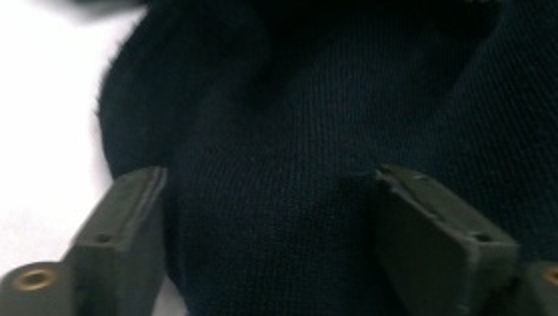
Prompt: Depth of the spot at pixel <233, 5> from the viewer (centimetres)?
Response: 11.4

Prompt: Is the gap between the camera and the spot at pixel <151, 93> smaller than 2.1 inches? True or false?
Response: False.

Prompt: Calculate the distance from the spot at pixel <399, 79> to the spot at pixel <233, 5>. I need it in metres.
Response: 0.048

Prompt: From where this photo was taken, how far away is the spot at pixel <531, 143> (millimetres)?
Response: 103

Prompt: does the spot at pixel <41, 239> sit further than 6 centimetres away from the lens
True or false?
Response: True.

